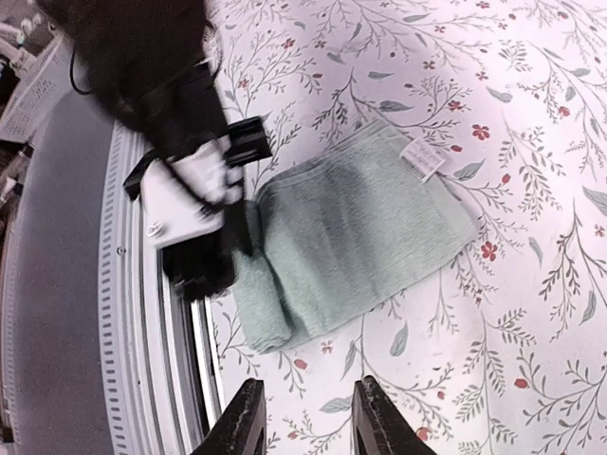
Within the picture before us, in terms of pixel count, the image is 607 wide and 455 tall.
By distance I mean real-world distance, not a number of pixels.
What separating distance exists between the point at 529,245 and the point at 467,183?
71 millimetres

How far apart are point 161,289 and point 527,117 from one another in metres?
0.390

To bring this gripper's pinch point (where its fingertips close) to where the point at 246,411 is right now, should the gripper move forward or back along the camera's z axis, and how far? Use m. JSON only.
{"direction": "back", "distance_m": 0.021}

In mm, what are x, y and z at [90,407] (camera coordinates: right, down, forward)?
(-264, 224, 294)

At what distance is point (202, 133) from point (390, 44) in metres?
0.243

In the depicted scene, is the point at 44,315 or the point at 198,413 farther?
the point at 44,315

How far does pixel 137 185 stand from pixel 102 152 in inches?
13.58

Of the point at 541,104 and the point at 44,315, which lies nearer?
the point at 541,104

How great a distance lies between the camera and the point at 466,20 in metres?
0.284

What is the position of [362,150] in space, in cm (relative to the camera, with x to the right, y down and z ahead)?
(5.1, -6.6, 27.6)

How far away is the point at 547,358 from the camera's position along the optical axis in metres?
0.172

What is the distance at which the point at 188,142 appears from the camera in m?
0.183

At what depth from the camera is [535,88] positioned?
23.4cm

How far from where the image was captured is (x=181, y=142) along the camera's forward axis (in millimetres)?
182

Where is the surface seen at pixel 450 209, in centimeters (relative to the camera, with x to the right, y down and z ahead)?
(11.2, -1.3, 23.4)

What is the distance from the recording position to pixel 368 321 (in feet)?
0.753

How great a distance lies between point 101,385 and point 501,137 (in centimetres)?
48.7

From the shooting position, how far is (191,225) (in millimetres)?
141

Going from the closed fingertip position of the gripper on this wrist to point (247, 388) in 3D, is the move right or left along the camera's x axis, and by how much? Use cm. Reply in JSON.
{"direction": "left", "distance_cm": 1.8}

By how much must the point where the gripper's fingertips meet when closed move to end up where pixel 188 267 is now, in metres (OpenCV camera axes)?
(-0.053, -0.034, 0.042)

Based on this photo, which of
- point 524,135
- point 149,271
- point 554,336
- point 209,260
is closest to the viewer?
point 209,260

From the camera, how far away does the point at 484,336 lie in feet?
0.644

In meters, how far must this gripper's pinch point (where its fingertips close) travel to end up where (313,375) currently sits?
0.151

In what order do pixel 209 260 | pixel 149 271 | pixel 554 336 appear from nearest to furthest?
pixel 209 260 < pixel 554 336 < pixel 149 271

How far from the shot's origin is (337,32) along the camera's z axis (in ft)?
1.113

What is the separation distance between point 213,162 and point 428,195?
163mm
